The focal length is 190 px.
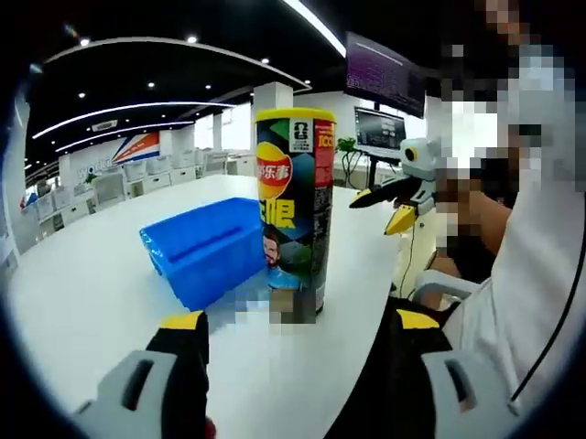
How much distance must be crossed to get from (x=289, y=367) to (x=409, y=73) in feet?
4.25

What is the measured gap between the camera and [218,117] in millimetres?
5337

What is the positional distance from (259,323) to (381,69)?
1090mm

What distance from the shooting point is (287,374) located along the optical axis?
13.4 centimetres

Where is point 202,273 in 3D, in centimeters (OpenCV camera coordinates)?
(-10.9, 5.6, 19.2)

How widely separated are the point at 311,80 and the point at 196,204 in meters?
4.78

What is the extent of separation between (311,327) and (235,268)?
122mm

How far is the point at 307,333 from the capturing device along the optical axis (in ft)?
0.59

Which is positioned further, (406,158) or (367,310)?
(406,158)

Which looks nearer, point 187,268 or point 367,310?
point 187,268

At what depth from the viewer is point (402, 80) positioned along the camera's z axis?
72.0cm

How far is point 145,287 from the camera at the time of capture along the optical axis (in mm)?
216

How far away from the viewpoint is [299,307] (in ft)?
0.61

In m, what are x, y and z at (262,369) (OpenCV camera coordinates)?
(-0.035, 0.135, 0.138)

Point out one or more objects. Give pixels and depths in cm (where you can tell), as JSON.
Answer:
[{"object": "blue box", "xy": [206, 251]}, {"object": "chip container", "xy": [294, 215], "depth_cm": 14.6}, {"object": "worktop", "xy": [82, 283]}]

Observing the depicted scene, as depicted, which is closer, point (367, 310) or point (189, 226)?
point (367, 310)

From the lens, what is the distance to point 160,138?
197.25 inches

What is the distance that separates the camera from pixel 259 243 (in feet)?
0.88
